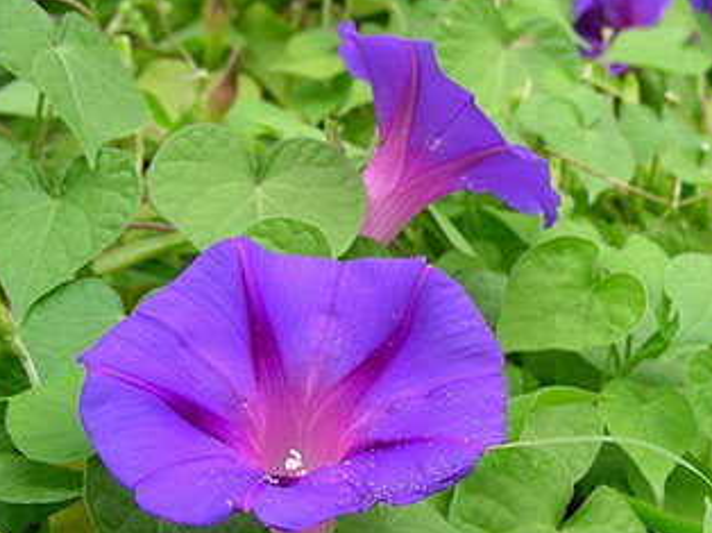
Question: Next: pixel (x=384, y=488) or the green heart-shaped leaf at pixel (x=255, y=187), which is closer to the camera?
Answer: pixel (x=384, y=488)

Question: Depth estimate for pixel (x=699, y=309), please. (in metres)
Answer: 0.437 m

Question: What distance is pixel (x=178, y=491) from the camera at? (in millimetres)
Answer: 313 mm

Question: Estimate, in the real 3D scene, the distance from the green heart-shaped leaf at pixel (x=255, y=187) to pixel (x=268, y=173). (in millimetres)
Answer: 5 mm

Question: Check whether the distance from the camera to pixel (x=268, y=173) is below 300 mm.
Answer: no

